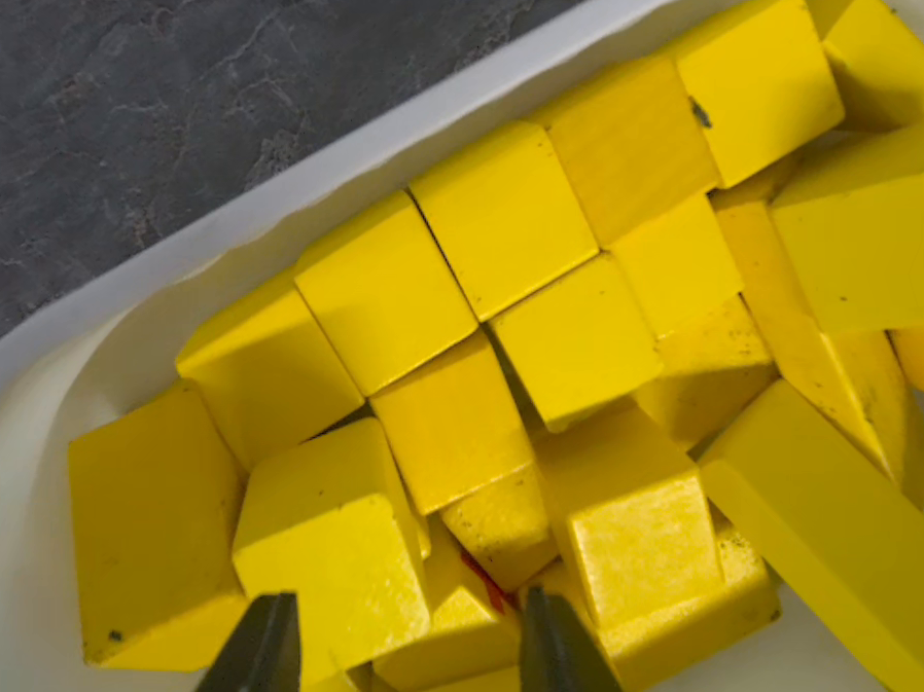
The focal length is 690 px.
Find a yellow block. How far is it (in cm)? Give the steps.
Position in the image: (886, 581)
Opposite edges: (806, 603), (908, 501)
Size in the image = sqrt((908 - 806)^2 + (603 - 501)^2) = 144 px
True size: about 3.2 cm
Depth = focal length * true size / size in the image = 690 * 3.2 / 144 = 15.3 cm
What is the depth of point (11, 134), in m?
0.17
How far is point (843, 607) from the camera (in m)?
0.15
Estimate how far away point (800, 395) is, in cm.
16.8
